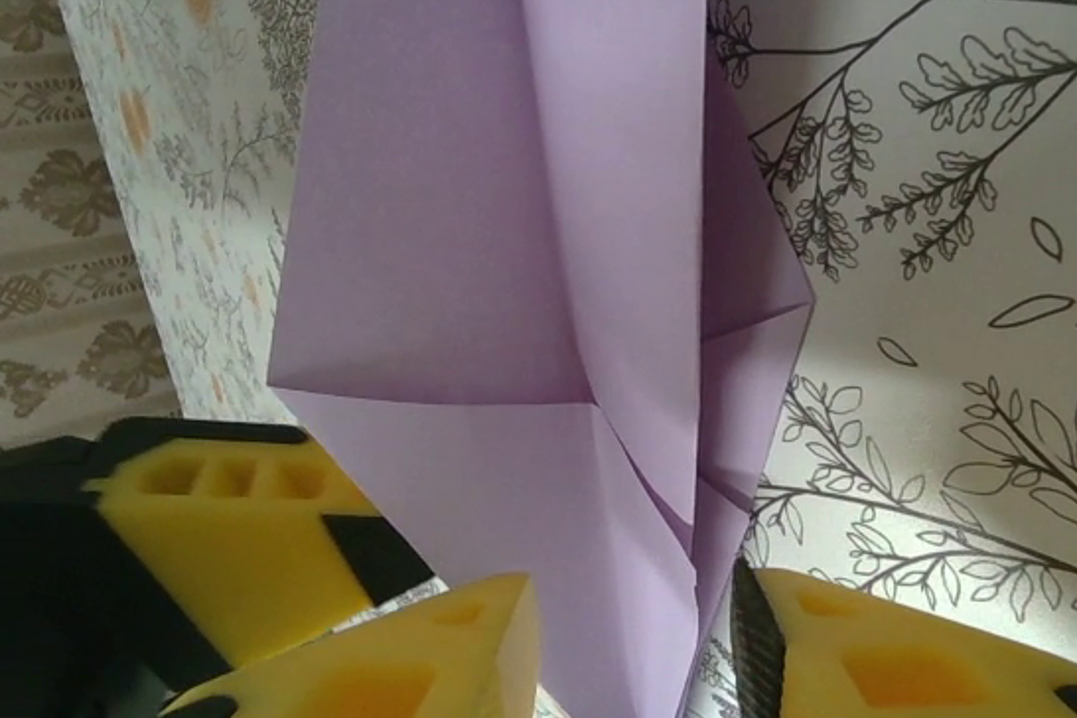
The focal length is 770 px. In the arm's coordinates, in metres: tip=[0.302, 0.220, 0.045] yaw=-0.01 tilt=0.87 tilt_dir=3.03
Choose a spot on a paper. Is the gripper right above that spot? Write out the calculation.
Paper: at (543, 296)
Spot straight below the gripper: (818, 493)
Error right in the picture ≈ -0.047 m
Error up in the picture ≈ 0.023 m
Picture right, in the arm's axes = (cos(yaw), sin(yaw)) = (cos(-0.01), sin(-0.01)) = (1.000, -0.010)
Picture up, in the arm's axes = (-sin(yaw), cos(yaw)) = (0.010, 1.000)
Move = error right × picture right + error up × picture up = -0.047 × (1.000, -0.010) + 0.023 × (0.010, 1.000) = (-0.047, 0.023) m
Target = tip + move = (0.302, 0.220) + (-0.047, 0.023) = (0.255, 0.243) m
Distance to move = √((-0.047)² + 0.023²) = 0.052 m
Lined up (within 0.02 m)? 0.052 ≥ 0.02, so no
